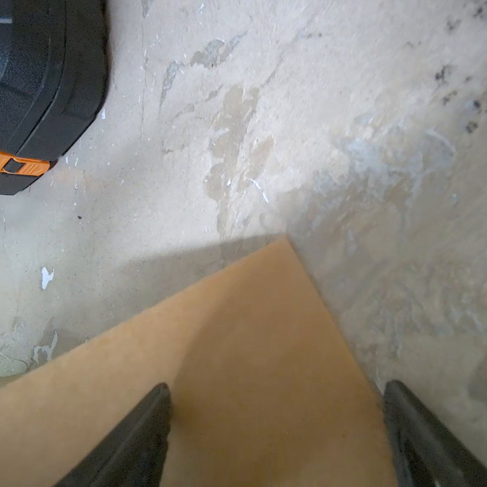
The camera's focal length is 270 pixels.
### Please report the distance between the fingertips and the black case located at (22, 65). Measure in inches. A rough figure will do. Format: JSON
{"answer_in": 10}

